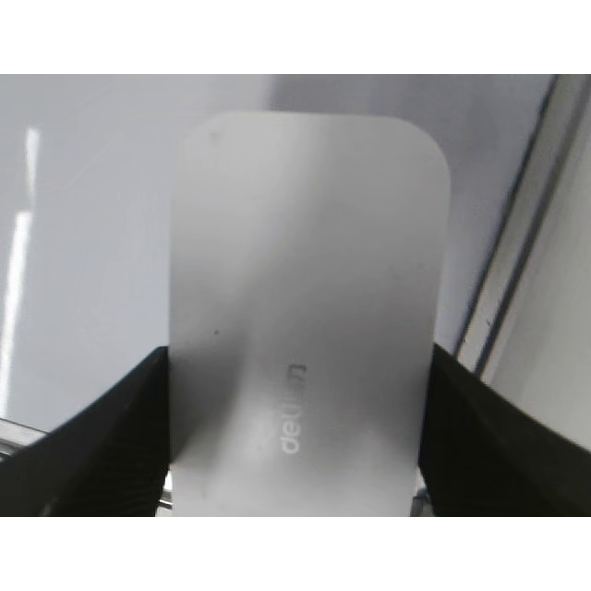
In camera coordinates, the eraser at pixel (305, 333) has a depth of 101mm.
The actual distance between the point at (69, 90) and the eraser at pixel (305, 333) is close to 169mm.
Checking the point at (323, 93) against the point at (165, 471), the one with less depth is the point at (165, 471).
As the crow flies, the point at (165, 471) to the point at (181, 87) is 155mm.
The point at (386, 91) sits 184mm from the camera.
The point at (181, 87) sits 193mm from the camera.
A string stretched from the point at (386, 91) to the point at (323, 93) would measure 25mm.
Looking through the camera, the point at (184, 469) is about 106mm away.
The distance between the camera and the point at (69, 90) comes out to 198mm.
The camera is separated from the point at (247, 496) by 107mm.
